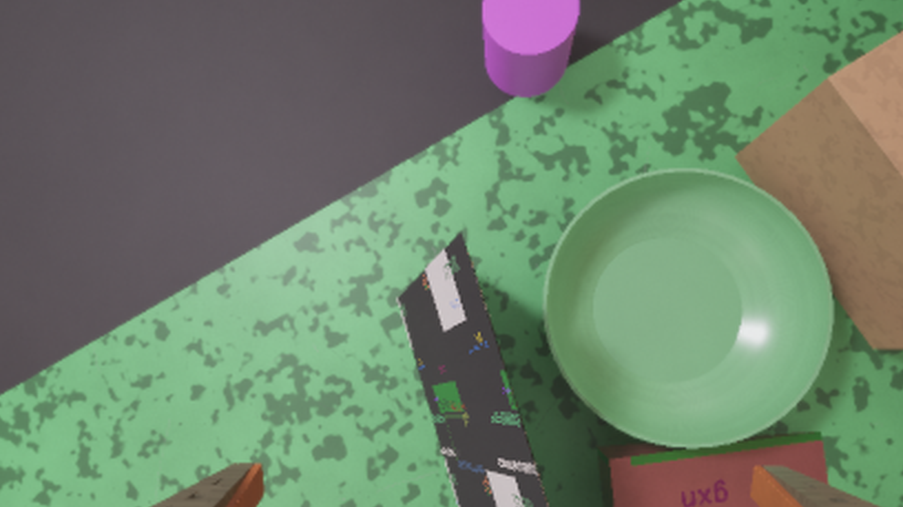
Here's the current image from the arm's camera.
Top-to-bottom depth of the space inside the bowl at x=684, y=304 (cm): 2.2
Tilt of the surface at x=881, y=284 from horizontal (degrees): 90
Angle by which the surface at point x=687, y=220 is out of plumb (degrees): 58
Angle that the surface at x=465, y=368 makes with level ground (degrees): 68
